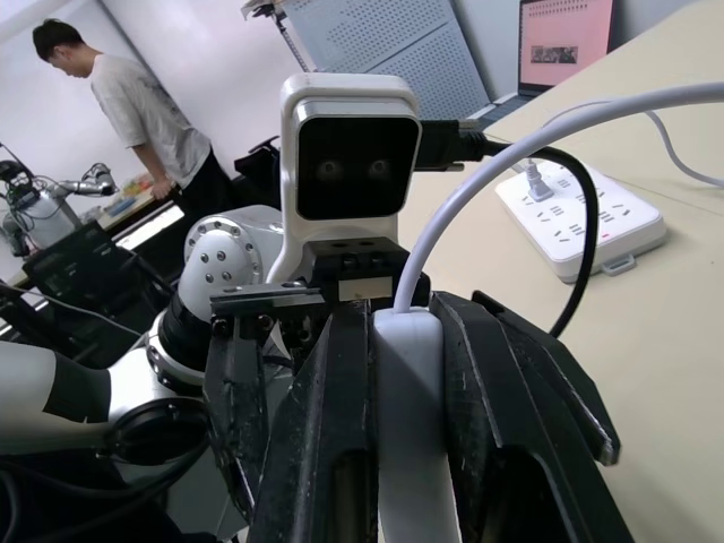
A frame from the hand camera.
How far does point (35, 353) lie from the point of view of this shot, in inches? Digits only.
11.0

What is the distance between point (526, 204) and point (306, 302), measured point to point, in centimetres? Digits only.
36.3

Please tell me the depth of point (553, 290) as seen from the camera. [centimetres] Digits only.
37.1

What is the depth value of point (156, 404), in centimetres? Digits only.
27.3

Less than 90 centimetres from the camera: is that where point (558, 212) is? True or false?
true

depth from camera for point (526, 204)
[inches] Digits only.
17.7

